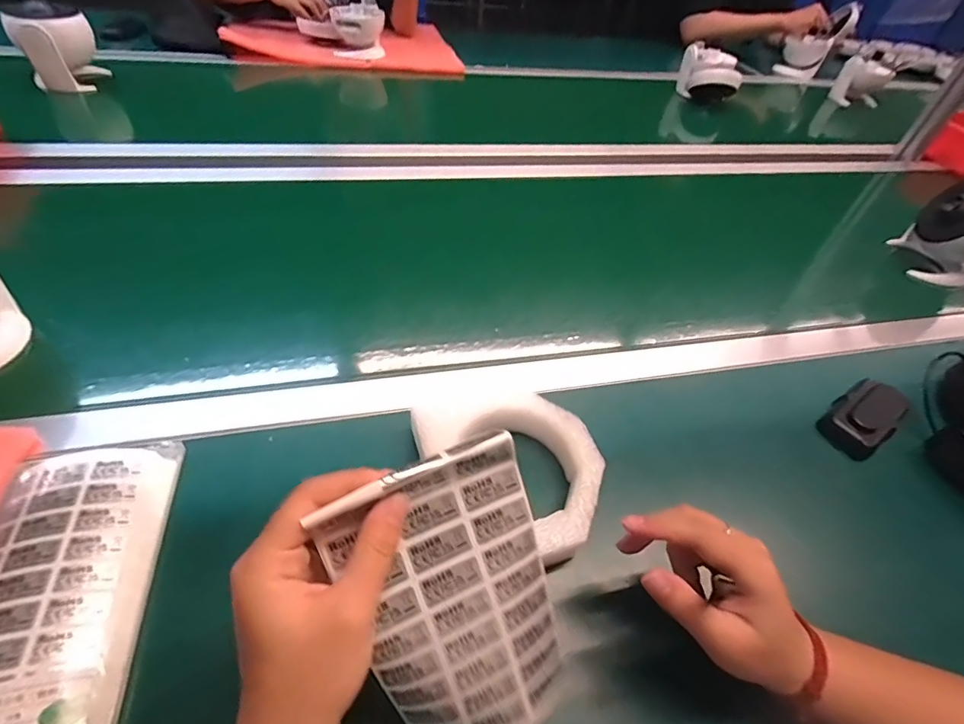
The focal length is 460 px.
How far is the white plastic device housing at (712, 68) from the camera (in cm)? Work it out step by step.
Edges: (677, 76), (742, 76)
Physical size ~ 15.8 cm
Size in pixels = 742 - 677 = 65 px
Distance from the camera = focal length * physical size / size in pixels = 460 * 15.8 / 65 = 111.8 cm
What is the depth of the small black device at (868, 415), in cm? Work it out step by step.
Edges: (833, 447), (894, 387)
Physical size ~ 8.7 cm
Size in pixels = sqrt((894 - 833)**2 + (447 - 387)**2) = 86 px
Distance from the camera = focal length * physical size / size in pixels = 460 * 8.7 / 86 = 46.5 cm
